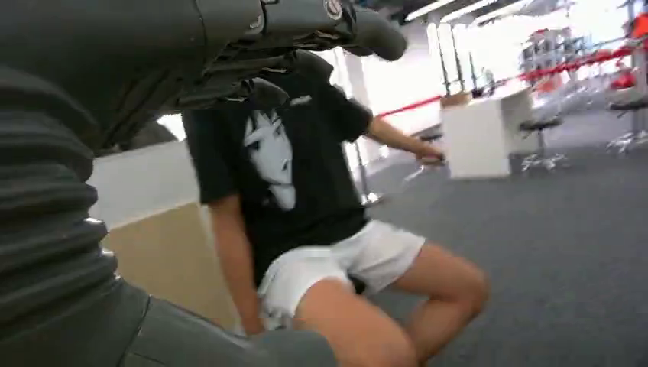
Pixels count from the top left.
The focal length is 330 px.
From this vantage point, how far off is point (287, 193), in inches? 19.3 in.
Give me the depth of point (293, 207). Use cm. 49.5 cm.
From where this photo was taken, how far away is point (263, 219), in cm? 49.4 cm.
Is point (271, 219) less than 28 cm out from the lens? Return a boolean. False
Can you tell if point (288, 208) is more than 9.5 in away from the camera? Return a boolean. True
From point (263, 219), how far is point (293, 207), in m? 0.048 m.
